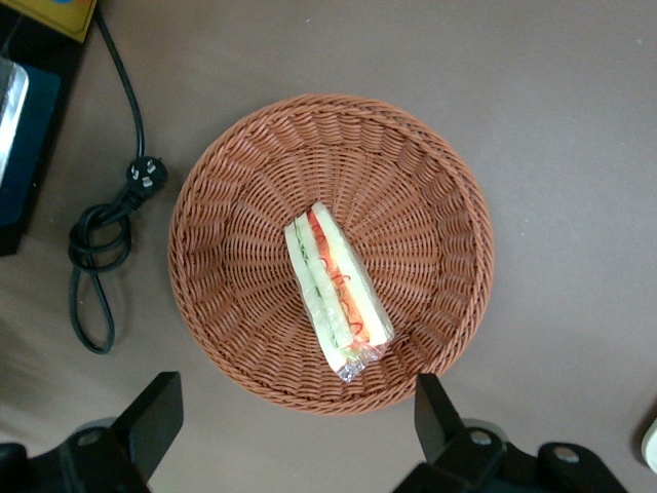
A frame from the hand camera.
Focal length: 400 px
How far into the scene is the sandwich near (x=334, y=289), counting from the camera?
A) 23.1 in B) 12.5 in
B

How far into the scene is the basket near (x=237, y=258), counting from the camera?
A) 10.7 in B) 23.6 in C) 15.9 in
C

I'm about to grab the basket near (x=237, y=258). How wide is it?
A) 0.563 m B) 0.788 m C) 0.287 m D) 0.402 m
C

